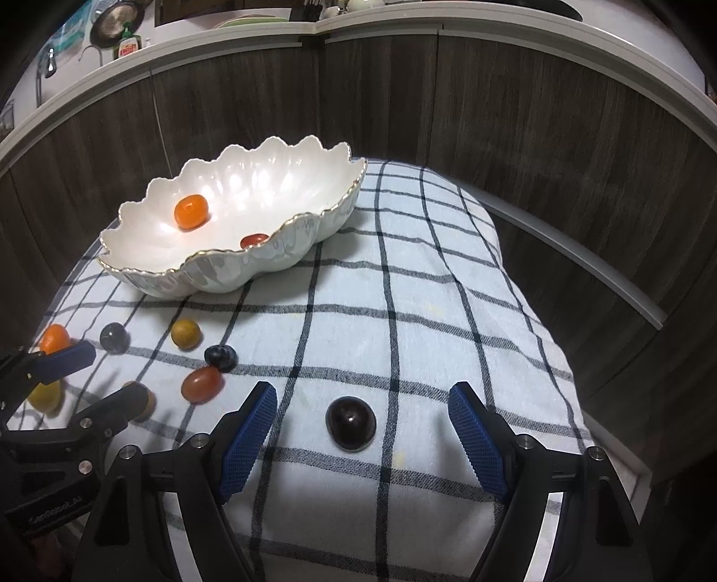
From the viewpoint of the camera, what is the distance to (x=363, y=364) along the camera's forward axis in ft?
0.55

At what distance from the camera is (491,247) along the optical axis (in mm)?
253

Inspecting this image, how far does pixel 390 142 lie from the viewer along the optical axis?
55.9cm

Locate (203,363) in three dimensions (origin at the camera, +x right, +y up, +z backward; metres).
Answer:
(-0.111, -0.038, -0.167)

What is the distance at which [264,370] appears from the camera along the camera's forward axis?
0.544ft

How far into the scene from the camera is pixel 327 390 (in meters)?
0.16

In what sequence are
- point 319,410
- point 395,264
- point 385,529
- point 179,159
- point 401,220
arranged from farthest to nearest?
point 179,159 → point 401,220 → point 395,264 → point 319,410 → point 385,529

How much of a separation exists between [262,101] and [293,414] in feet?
2.40

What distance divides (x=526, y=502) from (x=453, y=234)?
256 millimetres

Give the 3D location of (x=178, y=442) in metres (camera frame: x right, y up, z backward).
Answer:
(-0.112, -0.082, -0.126)

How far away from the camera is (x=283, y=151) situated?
0.32m

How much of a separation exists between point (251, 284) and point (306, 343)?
83mm

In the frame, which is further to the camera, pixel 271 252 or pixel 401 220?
pixel 401 220

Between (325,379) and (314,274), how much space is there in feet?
0.33

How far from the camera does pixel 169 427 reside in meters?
0.13

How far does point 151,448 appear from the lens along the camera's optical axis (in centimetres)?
11.9

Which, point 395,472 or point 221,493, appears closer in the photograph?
point 221,493

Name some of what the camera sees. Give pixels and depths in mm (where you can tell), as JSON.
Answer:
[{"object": "small table", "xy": [448, 314], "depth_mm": 192}, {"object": "yellow fruit", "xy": [45, 395]}, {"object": "dark cherry", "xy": [351, 422], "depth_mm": 125}]
